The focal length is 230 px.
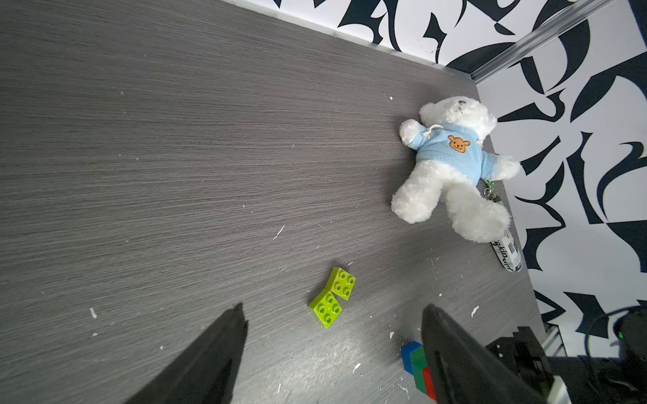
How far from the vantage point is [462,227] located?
362mm

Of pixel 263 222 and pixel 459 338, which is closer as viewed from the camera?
pixel 459 338

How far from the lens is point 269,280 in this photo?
0.29 m

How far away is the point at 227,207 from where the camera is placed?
0.29 m

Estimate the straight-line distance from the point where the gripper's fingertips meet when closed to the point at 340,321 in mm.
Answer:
262

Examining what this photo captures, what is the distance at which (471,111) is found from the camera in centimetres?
43.0

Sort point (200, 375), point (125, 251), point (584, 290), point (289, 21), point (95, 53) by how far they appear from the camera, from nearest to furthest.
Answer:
point (200, 375) < point (125, 251) < point (95, 53) < point (289, 21) < point (584, 290)

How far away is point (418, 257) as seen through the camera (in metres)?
0.43

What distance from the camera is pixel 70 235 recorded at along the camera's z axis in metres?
0.21

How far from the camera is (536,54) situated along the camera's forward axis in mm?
613

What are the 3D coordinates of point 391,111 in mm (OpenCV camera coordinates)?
(131, -166, 481)

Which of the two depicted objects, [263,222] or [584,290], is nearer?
[263,222]

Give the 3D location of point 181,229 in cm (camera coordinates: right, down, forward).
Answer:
(-16.9, 3.7, 25.7)

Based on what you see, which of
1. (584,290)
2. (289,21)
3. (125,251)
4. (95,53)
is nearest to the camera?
(125,251)

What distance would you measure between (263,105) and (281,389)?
1.166ft

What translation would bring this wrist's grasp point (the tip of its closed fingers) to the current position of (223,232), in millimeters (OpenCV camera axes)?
(-130, -7, 182)

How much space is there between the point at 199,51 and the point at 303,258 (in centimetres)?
30.5

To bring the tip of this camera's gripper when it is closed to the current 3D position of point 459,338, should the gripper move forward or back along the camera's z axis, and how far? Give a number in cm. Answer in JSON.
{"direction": "back", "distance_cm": 2.4}

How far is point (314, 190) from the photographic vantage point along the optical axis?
1.150 feet

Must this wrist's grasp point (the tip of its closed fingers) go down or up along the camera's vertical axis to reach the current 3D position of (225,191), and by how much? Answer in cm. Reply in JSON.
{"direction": "up", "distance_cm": 5.5}

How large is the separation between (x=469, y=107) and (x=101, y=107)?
0.55 m

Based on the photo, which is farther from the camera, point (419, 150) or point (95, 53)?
point (419, 150)

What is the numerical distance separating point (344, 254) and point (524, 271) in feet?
1.90

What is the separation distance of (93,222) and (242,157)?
0.16m

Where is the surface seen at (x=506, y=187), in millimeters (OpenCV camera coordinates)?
(549, -20, 700)

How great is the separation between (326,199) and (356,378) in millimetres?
244

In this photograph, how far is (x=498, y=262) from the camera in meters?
0.56
